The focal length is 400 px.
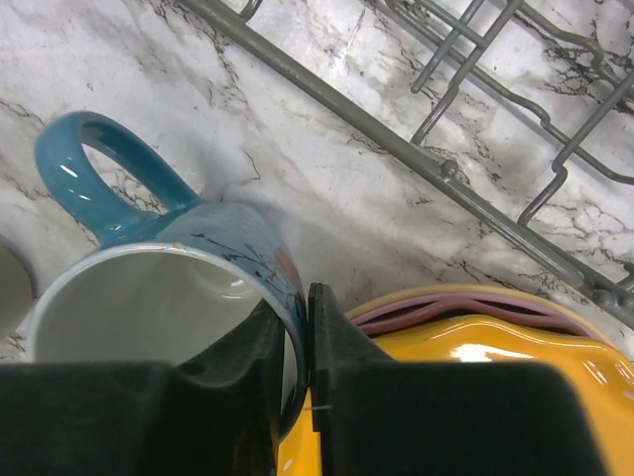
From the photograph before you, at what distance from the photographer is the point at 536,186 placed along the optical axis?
191mm

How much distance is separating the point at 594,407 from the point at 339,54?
0.193m

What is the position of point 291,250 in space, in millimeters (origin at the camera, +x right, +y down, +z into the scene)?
(-13, 7, 212)

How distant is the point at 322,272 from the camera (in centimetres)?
21.5

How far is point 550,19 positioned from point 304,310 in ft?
0.533

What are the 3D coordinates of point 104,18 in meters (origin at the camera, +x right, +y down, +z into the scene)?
(-0.099, -0.102, 0.183)

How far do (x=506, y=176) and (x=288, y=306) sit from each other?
137 mm

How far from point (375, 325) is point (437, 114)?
0.102m

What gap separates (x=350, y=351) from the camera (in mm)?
84

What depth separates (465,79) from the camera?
0.584 ft

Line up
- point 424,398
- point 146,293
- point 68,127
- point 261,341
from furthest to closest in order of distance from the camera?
1. point 146,293
2. point 68,127
3. point 261,341
4. point 424,398

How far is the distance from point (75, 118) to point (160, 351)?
89 millimetres

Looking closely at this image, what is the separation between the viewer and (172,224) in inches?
4.65

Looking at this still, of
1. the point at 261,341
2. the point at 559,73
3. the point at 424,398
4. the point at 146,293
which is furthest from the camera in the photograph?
the point at 559,73

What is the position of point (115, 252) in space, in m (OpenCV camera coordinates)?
(-0.052, 0.004, 0.102)

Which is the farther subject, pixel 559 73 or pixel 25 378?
pixel 559 73

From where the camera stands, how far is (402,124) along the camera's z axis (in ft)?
0.615

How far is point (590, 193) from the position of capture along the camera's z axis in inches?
7.49

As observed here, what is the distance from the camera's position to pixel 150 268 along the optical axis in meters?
0.155

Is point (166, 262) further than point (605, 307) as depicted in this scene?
Yes

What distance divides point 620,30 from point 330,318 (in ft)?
0.587

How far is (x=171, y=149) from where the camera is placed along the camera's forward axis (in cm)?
20.0

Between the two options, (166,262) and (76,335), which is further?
(166,262)
